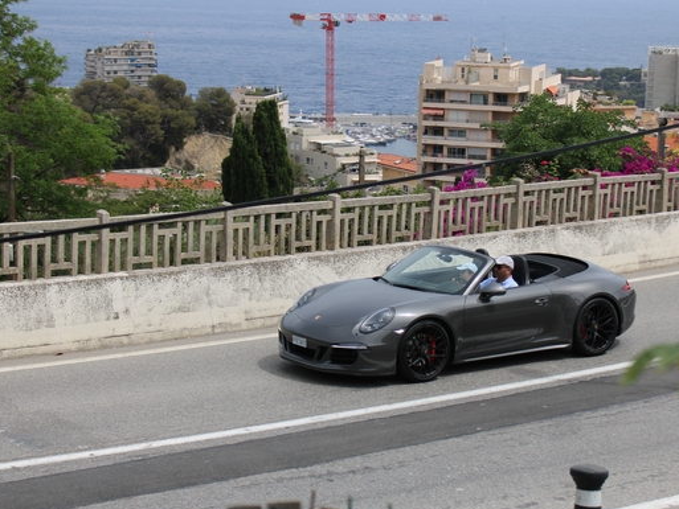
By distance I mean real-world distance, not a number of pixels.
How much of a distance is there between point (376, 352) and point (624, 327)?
3.40 meters

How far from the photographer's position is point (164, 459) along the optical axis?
9245 mm

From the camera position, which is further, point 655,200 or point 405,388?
point 655,200

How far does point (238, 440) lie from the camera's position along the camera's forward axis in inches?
385

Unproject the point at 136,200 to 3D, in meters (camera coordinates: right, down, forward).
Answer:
(-6.15, -1.65, 34.39)

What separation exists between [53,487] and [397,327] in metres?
4.08

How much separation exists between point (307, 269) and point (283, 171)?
46.6 m

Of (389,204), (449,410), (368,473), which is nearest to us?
(368,473)

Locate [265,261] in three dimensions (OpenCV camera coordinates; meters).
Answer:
(-0.92, 0.08, 14.08)

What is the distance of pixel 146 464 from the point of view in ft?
29.9

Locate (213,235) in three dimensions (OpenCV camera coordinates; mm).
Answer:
(-1548, -228, 13929)

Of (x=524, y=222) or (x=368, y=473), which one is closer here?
(x=368, y=473)

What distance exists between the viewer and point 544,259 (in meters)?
13.4

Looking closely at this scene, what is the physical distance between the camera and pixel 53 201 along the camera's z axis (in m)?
36.2

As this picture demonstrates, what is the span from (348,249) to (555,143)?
34.7 feet

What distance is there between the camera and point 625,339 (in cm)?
1366

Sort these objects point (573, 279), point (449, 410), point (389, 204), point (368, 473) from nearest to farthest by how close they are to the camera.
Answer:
point (368, 473) < point (449, 410) < point (573, 279) < point (389, 204)

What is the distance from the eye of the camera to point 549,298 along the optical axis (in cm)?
1240

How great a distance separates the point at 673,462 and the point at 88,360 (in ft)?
21.0

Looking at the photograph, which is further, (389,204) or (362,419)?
(389,204)

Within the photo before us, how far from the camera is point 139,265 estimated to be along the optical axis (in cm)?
1431

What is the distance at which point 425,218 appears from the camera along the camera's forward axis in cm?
1583

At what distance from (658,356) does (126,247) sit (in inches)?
462
